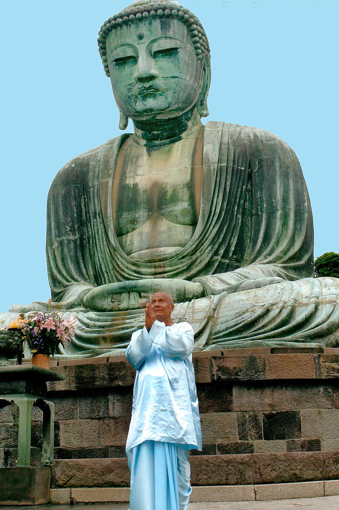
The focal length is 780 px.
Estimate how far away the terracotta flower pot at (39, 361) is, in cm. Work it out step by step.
Edge pixels: (31, 361), (49, 361)
Physical span ≈ 14.8 cm
Span in pixels = 49 - 31 = 18 px
Depth = focal length × physical span / span in pixels = 780 × 14.8 / 18 = 641.3 cm
